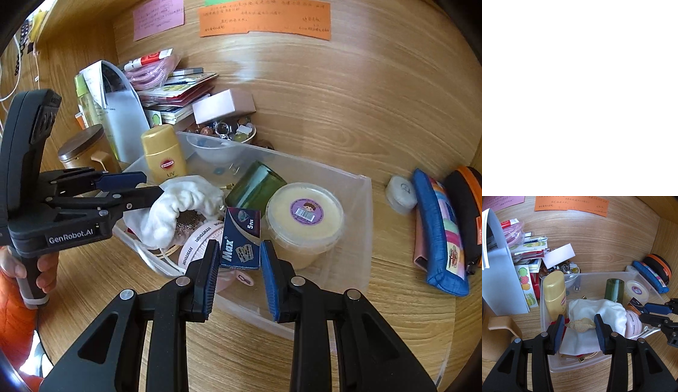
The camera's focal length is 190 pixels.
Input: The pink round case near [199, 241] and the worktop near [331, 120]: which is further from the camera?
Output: The worktop.
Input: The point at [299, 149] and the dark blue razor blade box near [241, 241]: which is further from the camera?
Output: The point at [299, 149].
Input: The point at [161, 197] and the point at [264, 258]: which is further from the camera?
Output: The point at [161, 197].
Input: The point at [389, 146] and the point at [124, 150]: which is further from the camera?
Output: The point at [124, 150].
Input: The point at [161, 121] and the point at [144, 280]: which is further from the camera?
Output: The point at [161, 121].
